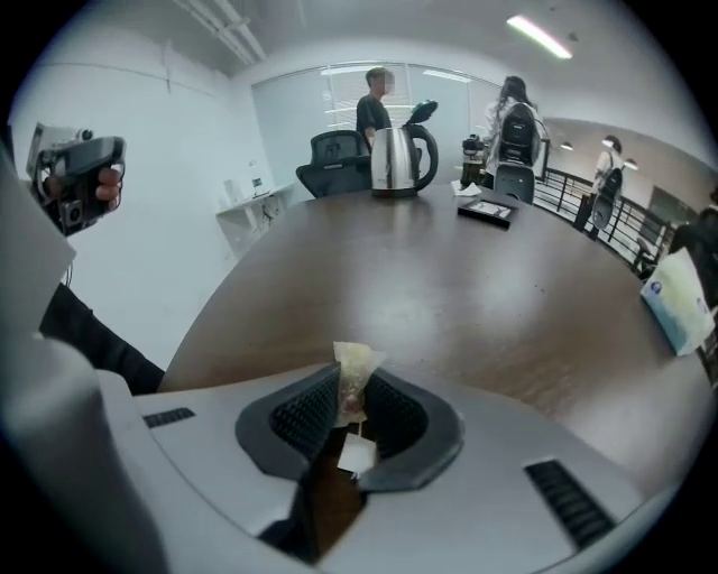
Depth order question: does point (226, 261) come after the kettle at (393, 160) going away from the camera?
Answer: Yes.
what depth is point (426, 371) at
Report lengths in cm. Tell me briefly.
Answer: The camera depth at point (426, 371) is 10.8 centimeters.
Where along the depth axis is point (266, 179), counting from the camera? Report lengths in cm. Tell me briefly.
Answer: The z-distance from the camera to point (266, 179) is 216.9 centimeters.
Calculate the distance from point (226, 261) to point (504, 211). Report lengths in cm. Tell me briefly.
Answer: The 3D distance between point (226, 261) and point (504, 211) comes to 206.7 centimeters.
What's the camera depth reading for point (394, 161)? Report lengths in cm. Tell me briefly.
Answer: In camera coordinates, point (394, 161) has a depth of 43.4 centimeters.
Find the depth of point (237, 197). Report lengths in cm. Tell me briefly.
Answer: Point (237, 197) sits 141.3 centimeters from the camera.
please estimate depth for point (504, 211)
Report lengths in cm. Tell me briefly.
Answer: Point (504, 211) lies at roughly 29.7 centimeters from the camera.
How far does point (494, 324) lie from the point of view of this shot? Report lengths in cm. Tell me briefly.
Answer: Point (494, 324) lies at roughly 12.4 centimeters from the camera.
